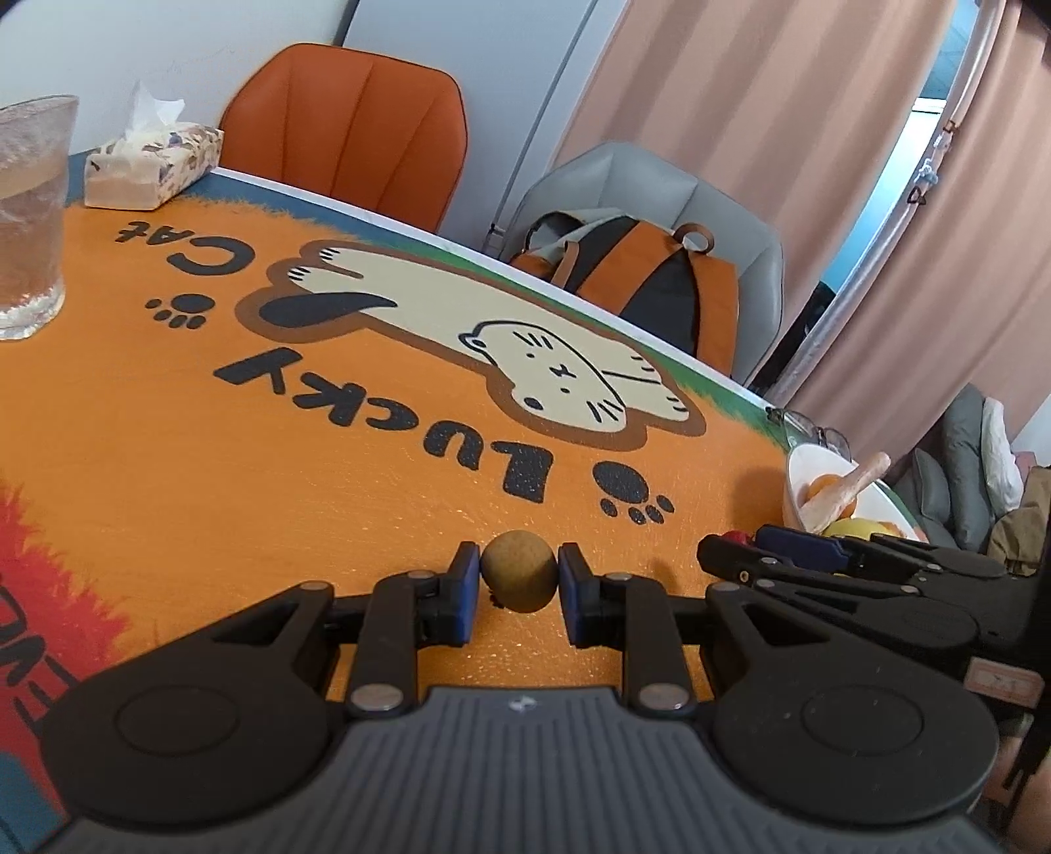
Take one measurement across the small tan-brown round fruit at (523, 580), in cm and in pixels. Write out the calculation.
Real size ≈ 2.5 cm
Edge pixels: (507, 532), (534, 612)
Size in the image = sqrt((534 - 507)^2 + (612 - 532)^2) = 84 px
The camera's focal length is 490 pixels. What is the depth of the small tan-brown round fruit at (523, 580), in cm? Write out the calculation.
Distance = focal length * real size / size in the image = 490 * 2.5 / 84 = 14.6 cm
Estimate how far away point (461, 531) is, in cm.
20.4
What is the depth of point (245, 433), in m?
0.192
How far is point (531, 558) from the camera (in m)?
0.140
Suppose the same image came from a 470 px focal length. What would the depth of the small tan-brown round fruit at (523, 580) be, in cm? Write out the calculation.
Distance = focal length * real size / size in the image = 470 * 2.5 / 84 = 14.0 cm
